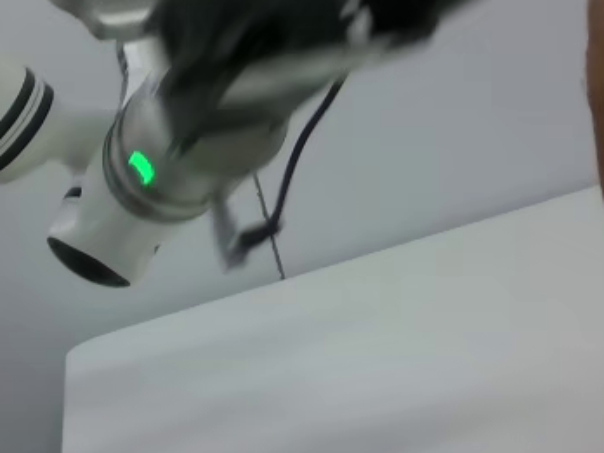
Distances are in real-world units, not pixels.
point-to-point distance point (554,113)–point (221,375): 39 centimetres
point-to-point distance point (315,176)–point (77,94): 21 centimetres
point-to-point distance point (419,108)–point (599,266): 23 centimetres
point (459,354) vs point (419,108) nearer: Point (459,354)
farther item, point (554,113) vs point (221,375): Point (554,113)
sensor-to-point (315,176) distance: 87 centimetres
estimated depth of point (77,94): 82 centimetres
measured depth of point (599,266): 72 centimetres
